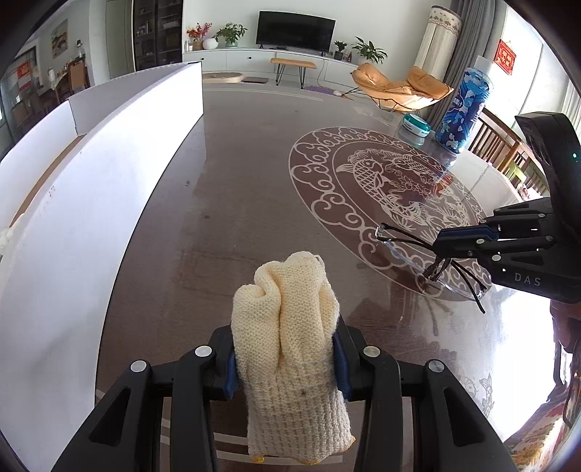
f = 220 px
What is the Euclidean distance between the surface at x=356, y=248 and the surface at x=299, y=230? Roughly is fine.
5 cm
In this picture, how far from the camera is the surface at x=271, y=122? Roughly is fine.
28 cm
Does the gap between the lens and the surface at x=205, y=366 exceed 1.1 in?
yes
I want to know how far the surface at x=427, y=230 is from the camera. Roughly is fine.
21 cm
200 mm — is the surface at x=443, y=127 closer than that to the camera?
no
